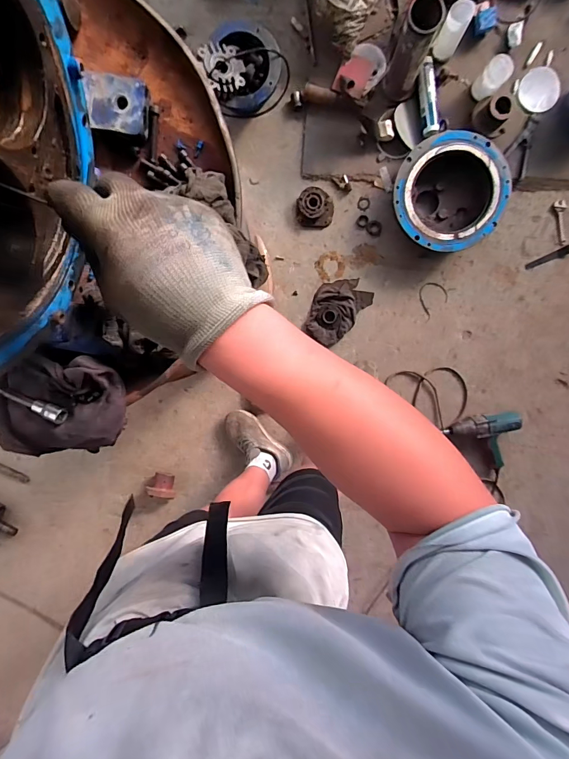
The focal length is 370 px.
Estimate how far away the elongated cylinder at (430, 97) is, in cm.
130.6
